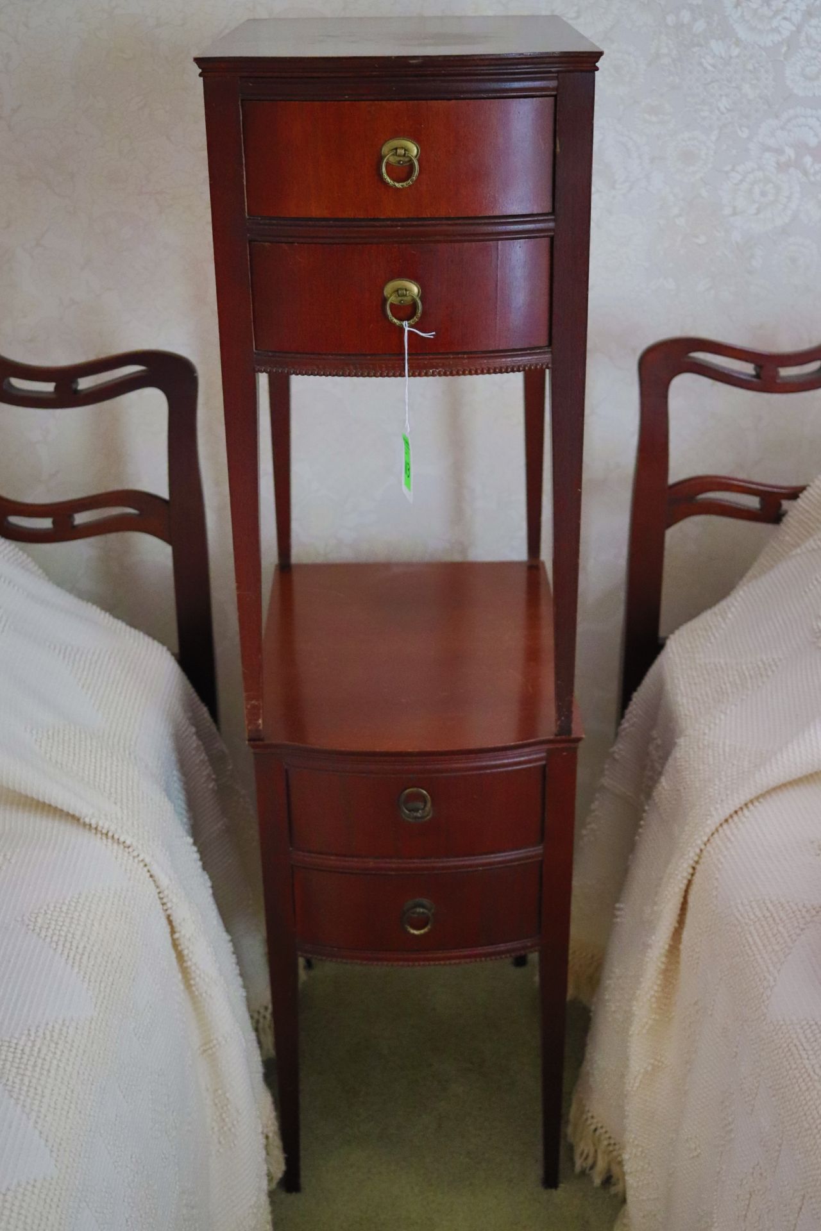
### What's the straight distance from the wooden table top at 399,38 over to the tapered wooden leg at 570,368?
About 0.39 metres.

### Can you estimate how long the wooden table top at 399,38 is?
About 0.41 metres.

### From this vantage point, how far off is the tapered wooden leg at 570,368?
About 1.84 metres.

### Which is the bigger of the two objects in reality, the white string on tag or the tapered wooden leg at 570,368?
The tapered wooden leg.

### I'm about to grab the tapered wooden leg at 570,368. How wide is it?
About 0.03 metres.

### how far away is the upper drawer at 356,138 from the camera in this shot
About 1.76 metres.

